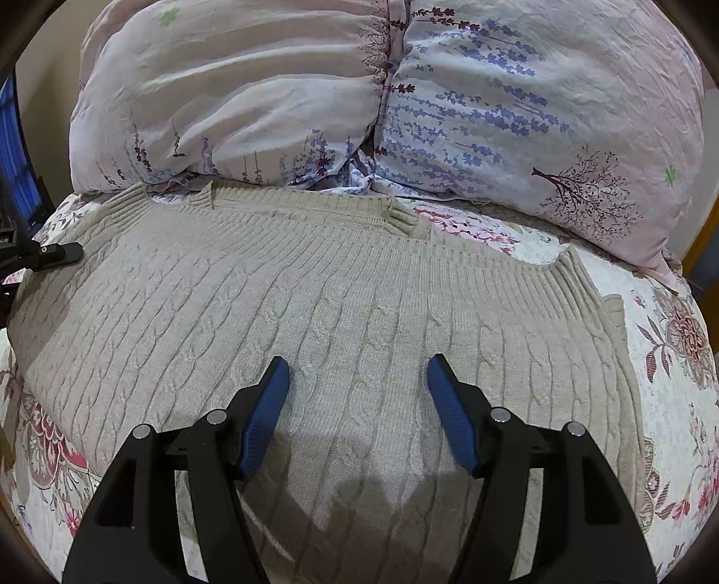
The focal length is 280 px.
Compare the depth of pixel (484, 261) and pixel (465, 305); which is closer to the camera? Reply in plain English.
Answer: Pixel (484, 261) and pixel (465, 305) differ in depth, and the closer of them is pixel (465, 305).
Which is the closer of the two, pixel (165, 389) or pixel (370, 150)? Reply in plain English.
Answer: Of pixel (165, 389) and pixel (370, 150), the camera is closer to pixel (165, 389).
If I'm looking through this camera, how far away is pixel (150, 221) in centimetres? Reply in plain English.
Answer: The estimated depth of pixel (150, 221) from the camera is 19.0 cm.
